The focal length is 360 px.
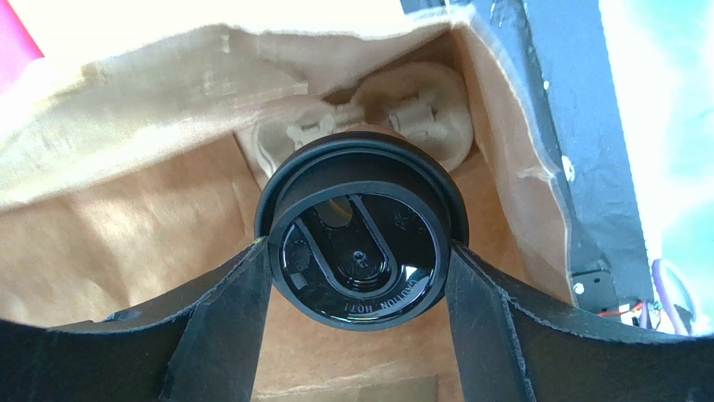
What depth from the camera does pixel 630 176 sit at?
1.146 ft

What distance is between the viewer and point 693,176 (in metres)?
0.339

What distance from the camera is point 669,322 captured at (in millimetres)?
400

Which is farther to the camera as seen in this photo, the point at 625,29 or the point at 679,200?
the point at 679,200

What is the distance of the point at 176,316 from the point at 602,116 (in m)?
0.385

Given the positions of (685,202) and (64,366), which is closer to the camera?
(64,366)

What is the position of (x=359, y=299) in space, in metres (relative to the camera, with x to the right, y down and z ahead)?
(-0.001, 0.039, 0.147)

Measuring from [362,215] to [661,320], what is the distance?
1.464 feet

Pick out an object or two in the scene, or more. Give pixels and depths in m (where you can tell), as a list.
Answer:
- black lid [361,252]: 0.143 m
- pulp cup tray [403,109]

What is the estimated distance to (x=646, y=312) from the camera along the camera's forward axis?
40.0 cm

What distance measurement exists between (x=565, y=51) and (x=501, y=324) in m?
0.322

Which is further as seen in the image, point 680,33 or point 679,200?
point 679,200

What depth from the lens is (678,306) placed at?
390 millimetres

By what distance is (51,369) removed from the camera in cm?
4.6

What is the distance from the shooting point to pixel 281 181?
0.140 meters

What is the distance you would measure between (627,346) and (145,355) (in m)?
0.072

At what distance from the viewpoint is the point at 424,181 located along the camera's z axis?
0.441 ft

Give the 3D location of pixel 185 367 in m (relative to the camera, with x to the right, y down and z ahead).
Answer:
(-0.036, 0.033, 0.074)
